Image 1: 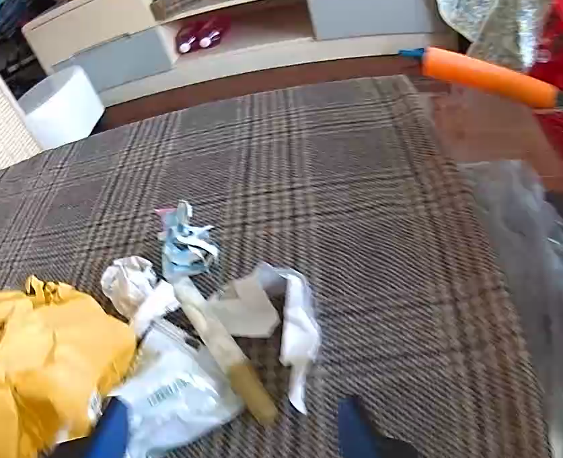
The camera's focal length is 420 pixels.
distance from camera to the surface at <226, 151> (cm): 33.8
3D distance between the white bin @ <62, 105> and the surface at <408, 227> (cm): 123.1
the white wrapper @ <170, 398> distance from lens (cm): 17.3
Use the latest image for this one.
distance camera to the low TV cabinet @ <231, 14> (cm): 148.6
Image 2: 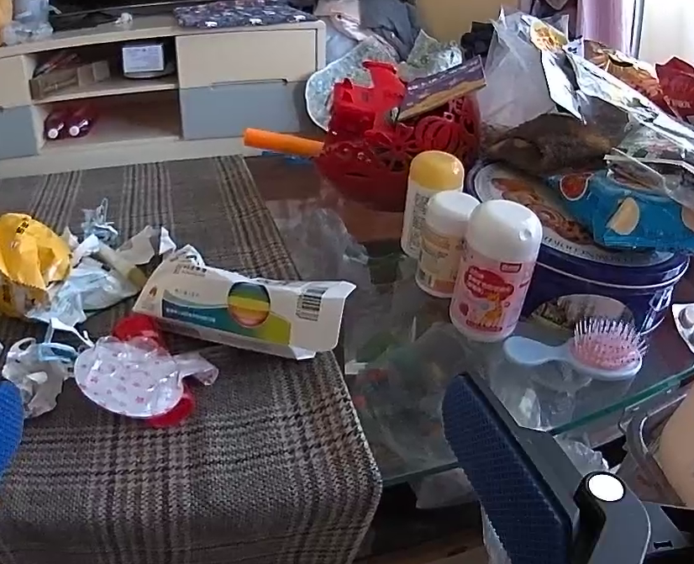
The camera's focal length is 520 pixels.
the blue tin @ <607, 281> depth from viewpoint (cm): 39.1
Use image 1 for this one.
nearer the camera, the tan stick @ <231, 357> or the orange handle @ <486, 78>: tan stick
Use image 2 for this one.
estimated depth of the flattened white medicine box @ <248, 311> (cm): 33.3
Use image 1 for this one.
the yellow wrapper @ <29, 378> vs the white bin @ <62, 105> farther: white bin
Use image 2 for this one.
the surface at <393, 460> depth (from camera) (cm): 31.9
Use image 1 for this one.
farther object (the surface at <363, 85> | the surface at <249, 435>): surface at <363, 85>
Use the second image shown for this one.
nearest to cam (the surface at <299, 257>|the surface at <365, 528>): surface at <365, 528>
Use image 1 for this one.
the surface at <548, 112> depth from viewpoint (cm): 21.9
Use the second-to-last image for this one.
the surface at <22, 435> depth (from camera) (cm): 11.6
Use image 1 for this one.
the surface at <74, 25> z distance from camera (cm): 120.1
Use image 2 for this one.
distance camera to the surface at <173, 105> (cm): 175.7
